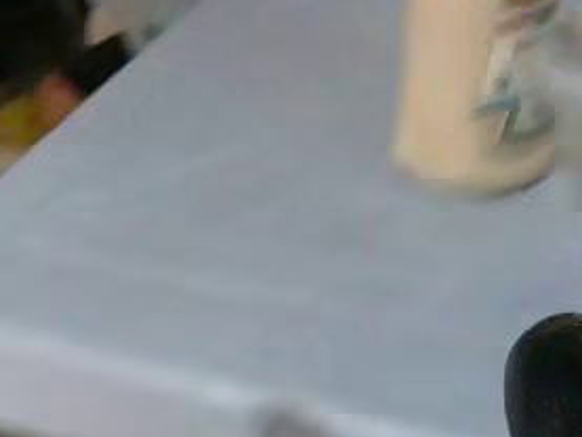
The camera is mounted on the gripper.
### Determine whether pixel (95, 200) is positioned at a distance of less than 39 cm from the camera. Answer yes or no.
Yes

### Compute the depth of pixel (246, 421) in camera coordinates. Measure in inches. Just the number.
7.9

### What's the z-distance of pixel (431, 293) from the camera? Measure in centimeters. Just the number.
22.5

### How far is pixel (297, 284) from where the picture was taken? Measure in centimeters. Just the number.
23.2

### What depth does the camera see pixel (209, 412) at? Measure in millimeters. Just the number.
205

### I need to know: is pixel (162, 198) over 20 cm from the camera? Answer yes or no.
Yes

